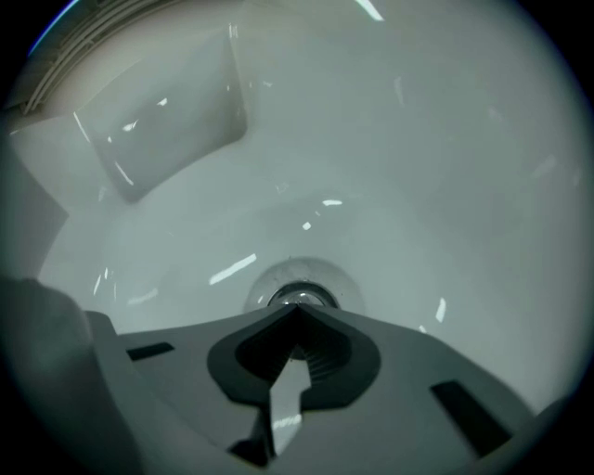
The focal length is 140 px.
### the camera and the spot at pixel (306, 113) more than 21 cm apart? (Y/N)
Y

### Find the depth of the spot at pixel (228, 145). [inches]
11.6 in

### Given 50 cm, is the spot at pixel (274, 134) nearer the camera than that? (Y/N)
Y

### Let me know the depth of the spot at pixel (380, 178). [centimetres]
24.0 cm

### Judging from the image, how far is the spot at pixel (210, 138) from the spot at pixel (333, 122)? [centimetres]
31.9 cm

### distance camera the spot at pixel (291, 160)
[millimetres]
261 mm

